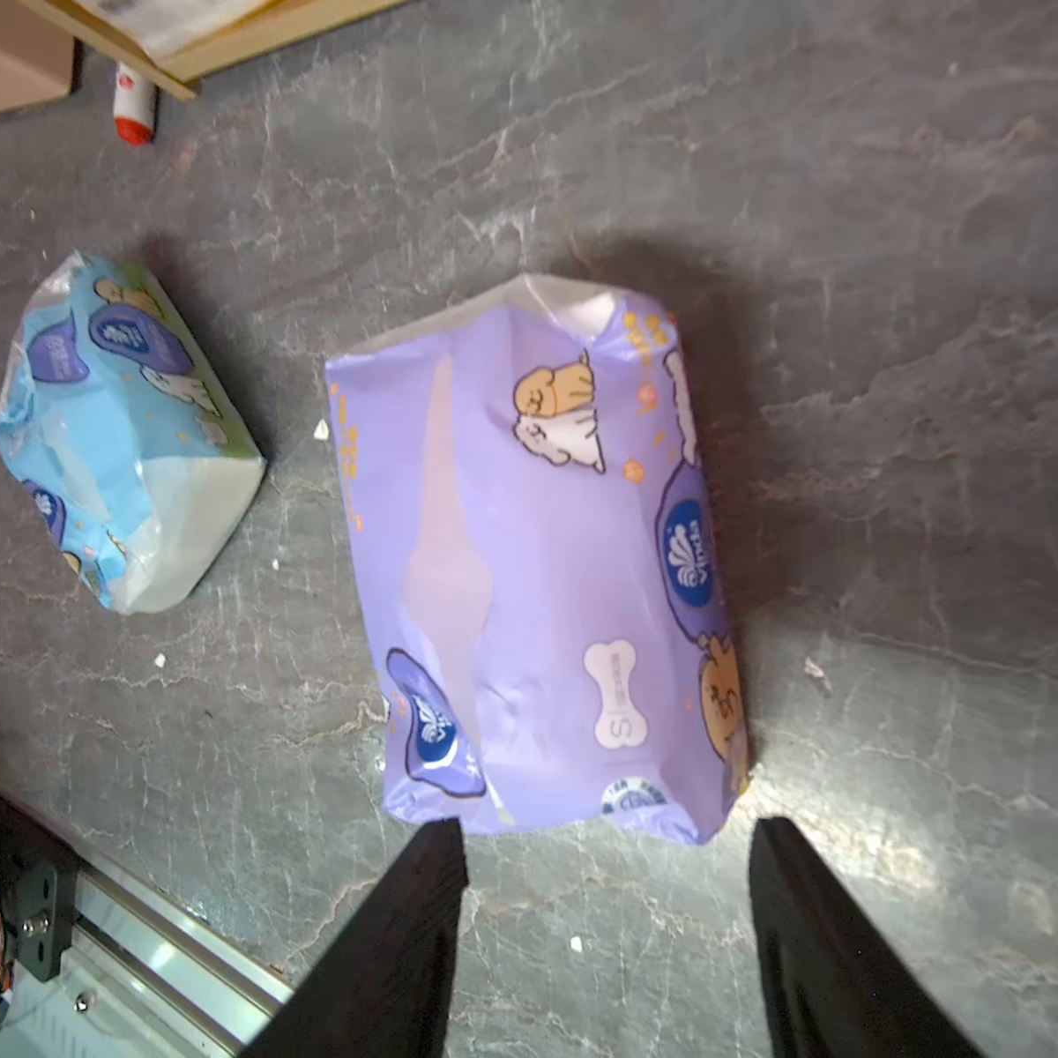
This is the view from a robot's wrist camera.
Q1. how wide would u say the lilac tissue pack at (510, 413) is
A1. 9.6 cm

Q2. Estimate the distance from the camera to the light blue pack at (128, 450).
A2. 24.3 cm

Q3. Straight-line distance, the light blue pack at (128, 450) to the lilac tissue pack at (510, 413)?
A3. 19.7 cm

